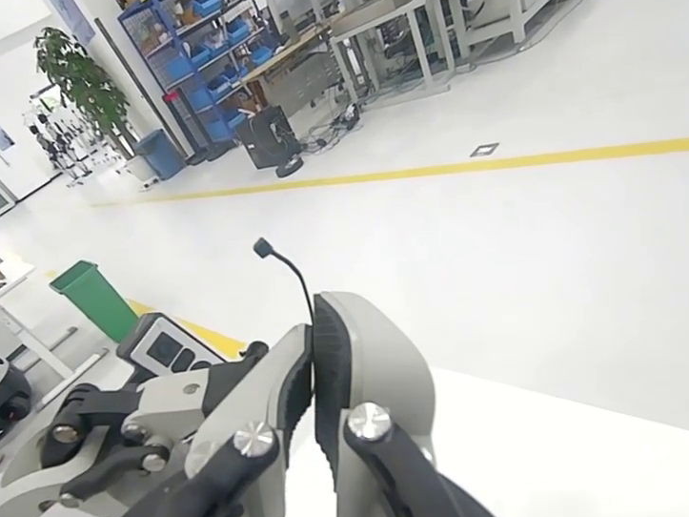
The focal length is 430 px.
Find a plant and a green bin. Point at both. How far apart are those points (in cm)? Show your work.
Plant: pixel (64, 60), depth ≈ 472.5 cm
Green bin: pixel (80, 284), depth ≈ 235.6 cm
Difference across the image ≈ 306.1 cm
Depth difference = 472.5 - 235.6 = 236.9 cm
Straight-line distance = √(difference across the image² + depth difference²) = √(306.1² + 236.9²) = 387.1 cm
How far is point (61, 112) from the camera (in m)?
5.678
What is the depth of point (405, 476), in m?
0.077
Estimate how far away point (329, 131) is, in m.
3.763
